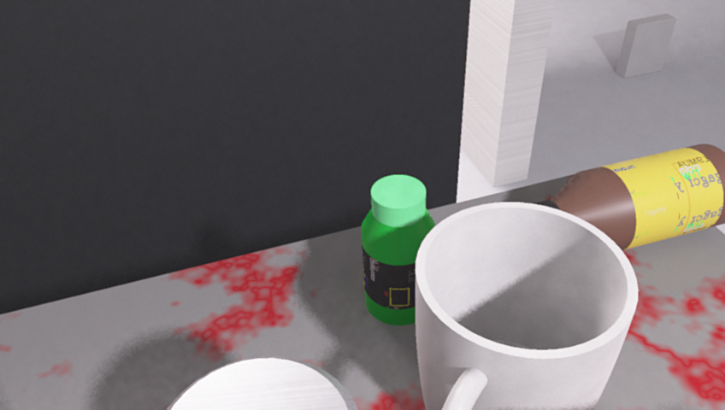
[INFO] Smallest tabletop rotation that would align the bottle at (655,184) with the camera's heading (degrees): 75 deg
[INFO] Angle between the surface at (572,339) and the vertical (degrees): 5 deg
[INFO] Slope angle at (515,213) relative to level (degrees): 90 deg
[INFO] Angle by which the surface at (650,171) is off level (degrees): 7 deg
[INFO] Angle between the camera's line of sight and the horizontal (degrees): 39 deg
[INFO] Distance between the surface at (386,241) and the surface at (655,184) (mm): 181 millimetres
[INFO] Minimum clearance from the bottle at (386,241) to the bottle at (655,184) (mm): 74 millimetres
